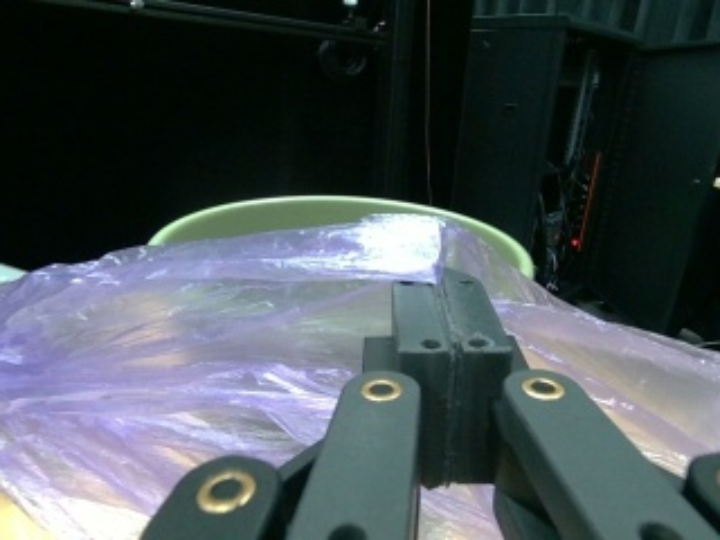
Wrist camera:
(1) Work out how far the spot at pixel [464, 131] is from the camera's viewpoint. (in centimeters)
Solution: Approx. 166.1 centimeters
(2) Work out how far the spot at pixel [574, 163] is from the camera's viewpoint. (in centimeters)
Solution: Approx. 197.6 centimeters
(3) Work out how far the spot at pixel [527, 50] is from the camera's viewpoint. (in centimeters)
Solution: Approx. 146.3 centimeters
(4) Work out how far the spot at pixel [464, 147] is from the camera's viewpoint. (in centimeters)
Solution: Approx. 167.0 centimeters
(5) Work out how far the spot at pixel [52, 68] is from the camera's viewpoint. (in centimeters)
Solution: Approx. 115.8 centimeters
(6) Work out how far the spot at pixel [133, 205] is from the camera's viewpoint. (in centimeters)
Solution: Approx. 133.7 centimeters
